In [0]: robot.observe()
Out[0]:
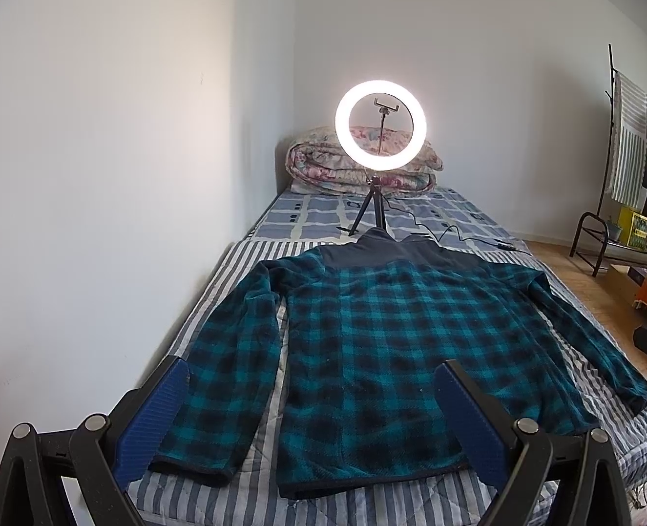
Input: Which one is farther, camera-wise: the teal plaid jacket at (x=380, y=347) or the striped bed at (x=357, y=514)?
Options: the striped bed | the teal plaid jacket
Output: the teal plaid jacket
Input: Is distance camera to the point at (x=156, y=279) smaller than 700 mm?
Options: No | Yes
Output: Yes
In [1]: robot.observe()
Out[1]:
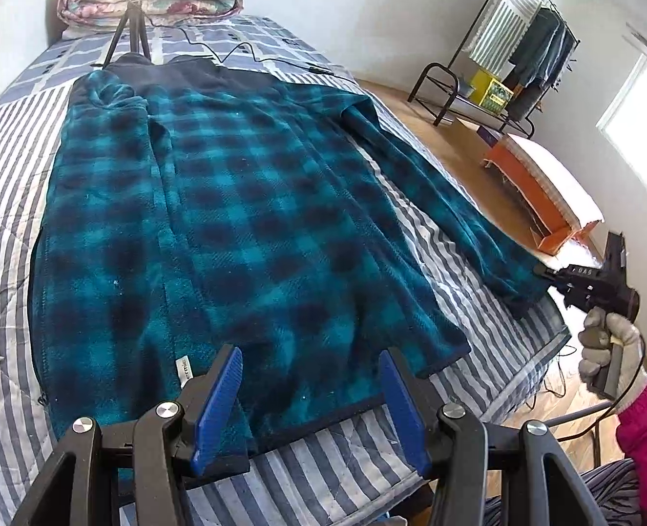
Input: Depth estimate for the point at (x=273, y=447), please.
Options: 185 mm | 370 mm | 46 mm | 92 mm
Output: 185 mm
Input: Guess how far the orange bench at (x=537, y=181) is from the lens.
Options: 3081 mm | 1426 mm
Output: 1426 mm
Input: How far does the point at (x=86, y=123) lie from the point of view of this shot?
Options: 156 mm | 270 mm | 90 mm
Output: 270 mm
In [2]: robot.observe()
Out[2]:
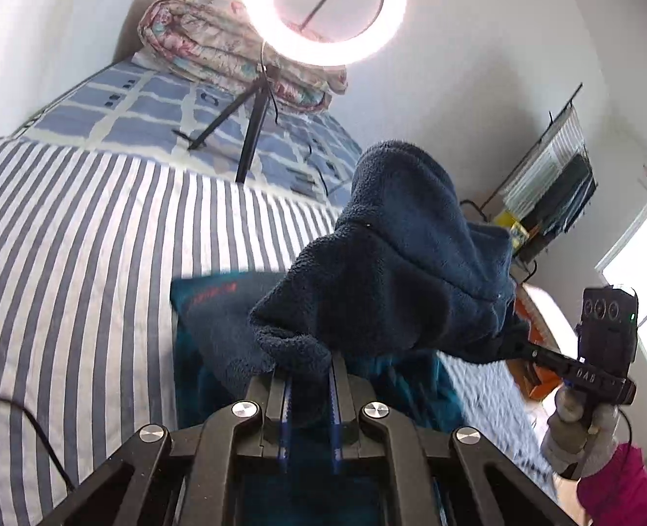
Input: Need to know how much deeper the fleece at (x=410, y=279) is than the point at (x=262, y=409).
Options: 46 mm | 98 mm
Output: 46 mm
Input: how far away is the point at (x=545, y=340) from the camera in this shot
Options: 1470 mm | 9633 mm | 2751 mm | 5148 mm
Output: 1470 mm
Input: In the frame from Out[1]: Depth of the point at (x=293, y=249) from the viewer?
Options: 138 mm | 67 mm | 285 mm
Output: 285 mm
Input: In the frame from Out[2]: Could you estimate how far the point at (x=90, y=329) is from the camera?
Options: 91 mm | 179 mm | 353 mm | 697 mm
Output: 179 mm
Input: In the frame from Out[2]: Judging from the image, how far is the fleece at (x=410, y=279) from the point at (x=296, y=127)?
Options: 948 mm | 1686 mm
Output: 948 mm
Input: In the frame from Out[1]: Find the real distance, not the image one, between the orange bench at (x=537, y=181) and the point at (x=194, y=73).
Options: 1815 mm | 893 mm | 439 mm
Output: 1815 mm
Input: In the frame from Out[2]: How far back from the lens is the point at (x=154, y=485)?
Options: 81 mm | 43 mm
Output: 43 mm
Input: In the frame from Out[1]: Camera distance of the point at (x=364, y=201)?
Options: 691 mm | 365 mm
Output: 365 mm
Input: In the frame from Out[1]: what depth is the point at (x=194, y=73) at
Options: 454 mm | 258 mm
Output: 454 mm
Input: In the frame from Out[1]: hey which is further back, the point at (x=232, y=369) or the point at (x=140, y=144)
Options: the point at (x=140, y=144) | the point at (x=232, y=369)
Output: the point at (x=140, y=144)
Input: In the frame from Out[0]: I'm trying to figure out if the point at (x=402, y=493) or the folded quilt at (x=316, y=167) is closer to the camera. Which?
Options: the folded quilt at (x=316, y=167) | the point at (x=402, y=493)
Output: the point at (x=402, y=493)
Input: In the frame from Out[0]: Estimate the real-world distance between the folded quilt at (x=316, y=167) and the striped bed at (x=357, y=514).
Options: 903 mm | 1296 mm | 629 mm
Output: 1296 mm
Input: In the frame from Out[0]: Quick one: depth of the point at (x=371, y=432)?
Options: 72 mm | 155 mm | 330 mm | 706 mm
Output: 330 mm
